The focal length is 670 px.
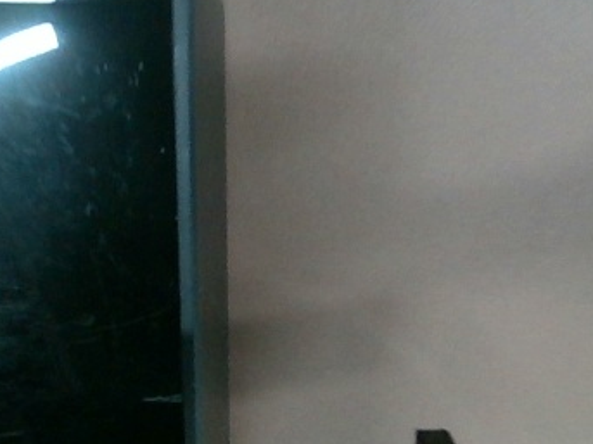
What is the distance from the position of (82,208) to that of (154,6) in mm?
74

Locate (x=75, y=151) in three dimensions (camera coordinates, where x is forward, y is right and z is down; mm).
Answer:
(225, -76, -24)

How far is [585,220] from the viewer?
0.238 m

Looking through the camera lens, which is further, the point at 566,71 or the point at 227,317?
the point at 227,317

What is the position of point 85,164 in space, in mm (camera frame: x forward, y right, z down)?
(227, -72, -20)

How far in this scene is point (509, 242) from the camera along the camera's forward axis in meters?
0.242

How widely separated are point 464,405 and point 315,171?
0.361 ft

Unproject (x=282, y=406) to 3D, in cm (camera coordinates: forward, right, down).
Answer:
(26.8, -0.6, 7.3)

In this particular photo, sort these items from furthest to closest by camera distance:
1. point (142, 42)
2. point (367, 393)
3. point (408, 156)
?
point (367, 393) → point (408, 156) → point (142, 42)

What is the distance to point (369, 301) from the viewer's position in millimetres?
252

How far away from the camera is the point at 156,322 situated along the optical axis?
24.7 centimetres

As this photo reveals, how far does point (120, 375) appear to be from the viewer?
254mm

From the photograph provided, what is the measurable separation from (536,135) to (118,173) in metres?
0.143

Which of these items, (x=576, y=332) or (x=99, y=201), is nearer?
(x=99, y=201)

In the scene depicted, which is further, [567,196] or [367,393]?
[367,393]

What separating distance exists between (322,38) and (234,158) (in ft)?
0.167

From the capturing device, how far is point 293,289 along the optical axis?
0.251 meters

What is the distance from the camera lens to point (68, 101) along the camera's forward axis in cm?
21.9

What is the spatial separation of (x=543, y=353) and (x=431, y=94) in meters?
0.108

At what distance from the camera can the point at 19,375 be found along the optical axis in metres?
0.254

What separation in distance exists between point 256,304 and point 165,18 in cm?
10.9

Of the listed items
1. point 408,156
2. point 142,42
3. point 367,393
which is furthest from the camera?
point 367,393

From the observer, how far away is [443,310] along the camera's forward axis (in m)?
0.252
